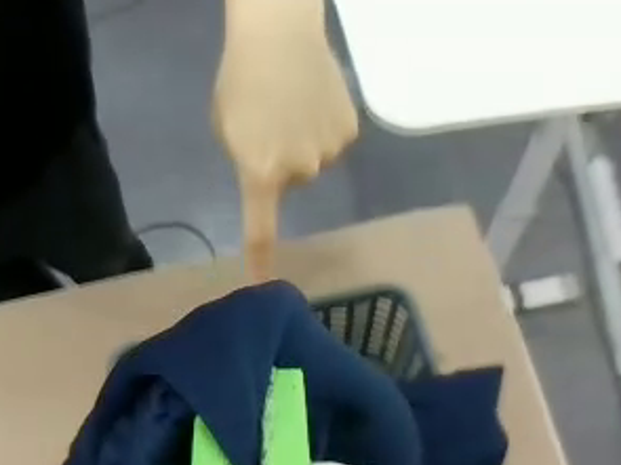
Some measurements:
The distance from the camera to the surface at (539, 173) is 111.1 cm.
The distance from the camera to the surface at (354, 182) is 176.0 cm.
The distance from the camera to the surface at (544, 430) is 60.5 cm.
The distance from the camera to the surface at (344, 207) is 173.1 cm.
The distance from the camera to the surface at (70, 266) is 92.1 cm.
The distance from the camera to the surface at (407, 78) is 78.7 cm.
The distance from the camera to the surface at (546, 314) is 159.6 cm.
